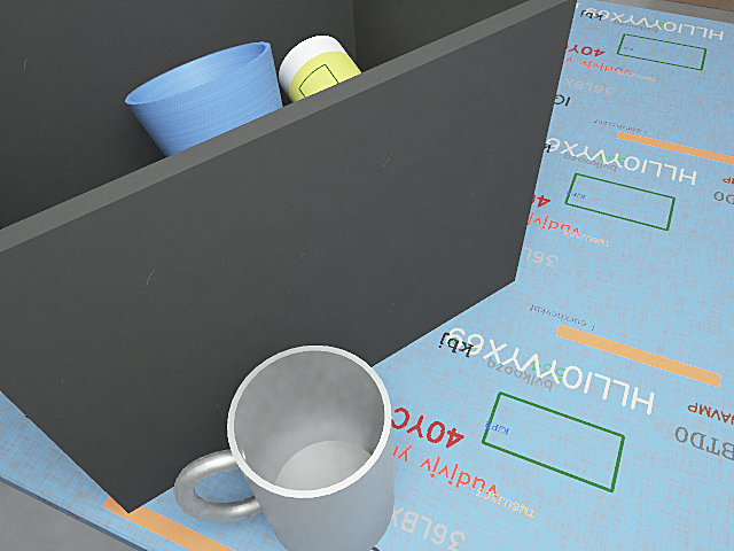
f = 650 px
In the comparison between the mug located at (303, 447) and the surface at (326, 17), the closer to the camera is the mug located at (303, 447).
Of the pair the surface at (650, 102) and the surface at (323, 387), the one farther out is the surface at (650, 102).
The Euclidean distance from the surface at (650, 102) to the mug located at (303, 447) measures 44.4 centimeters.
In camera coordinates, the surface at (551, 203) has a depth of 52.2 centimeters.
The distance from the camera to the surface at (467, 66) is 29.2 centimeters.
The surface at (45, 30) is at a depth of 36.3 centimeters.
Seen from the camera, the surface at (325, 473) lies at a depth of 39.0 centimeters.
